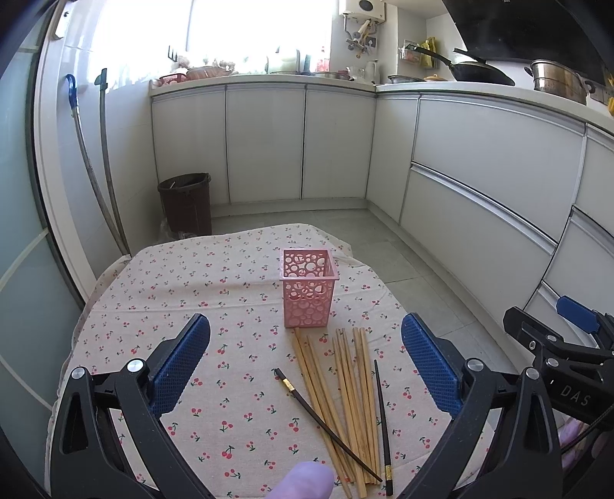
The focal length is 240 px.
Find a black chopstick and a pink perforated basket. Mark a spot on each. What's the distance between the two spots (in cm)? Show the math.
Black chopstick: pixel (292, 390), depth ≈ 26.2 cm
Pink perforated basket: pixel (307, 300), depth ≈ 32.9 cm
Difference across the image ≈ 10.8 cm
Depth difference = 32.9 - 26.2 = 6.7 cm
Total distance = √(difference across the image² + depth difference²) = √(10.8² + 6.7²) = 12.7 cm
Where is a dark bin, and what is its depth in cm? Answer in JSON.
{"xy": [184, 194], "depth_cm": 88.1}
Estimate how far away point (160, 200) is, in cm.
108.1
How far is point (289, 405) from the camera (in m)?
0.246
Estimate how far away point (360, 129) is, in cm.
117.8
